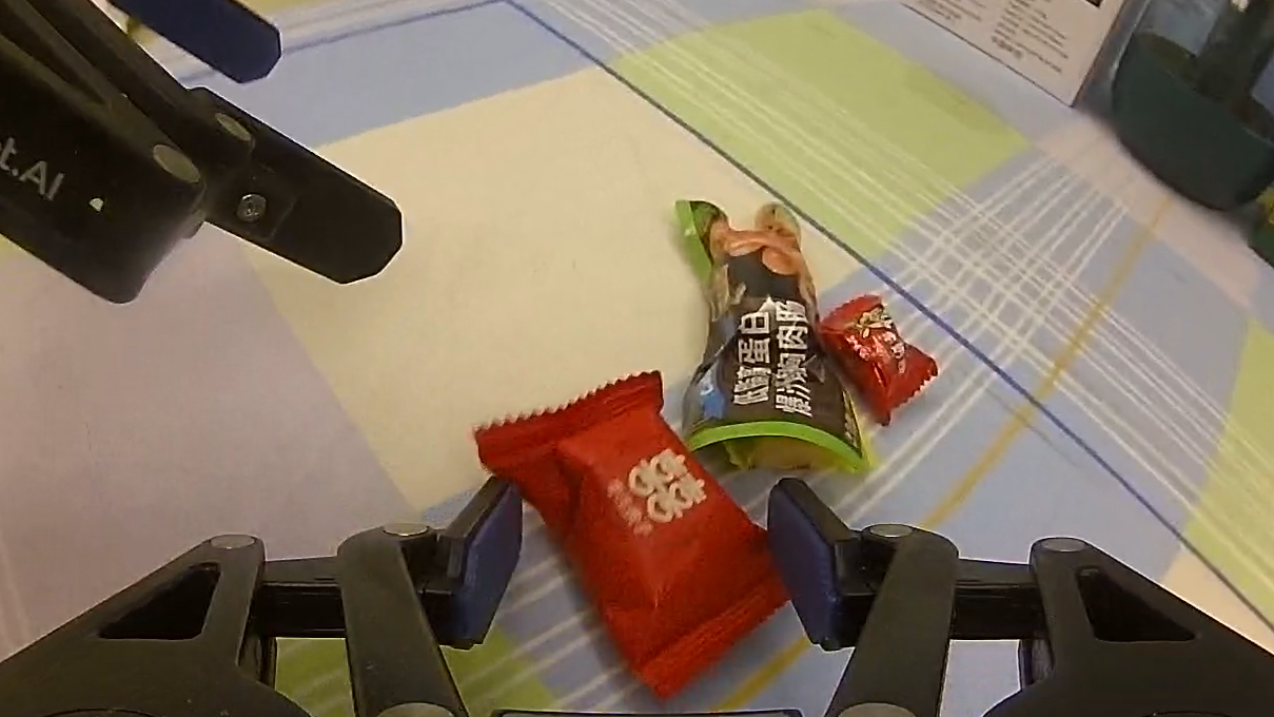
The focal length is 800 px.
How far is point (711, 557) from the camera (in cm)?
13.9
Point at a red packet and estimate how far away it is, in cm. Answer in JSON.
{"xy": [679, 574], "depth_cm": 13.4}
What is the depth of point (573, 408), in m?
0.148
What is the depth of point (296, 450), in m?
0.173
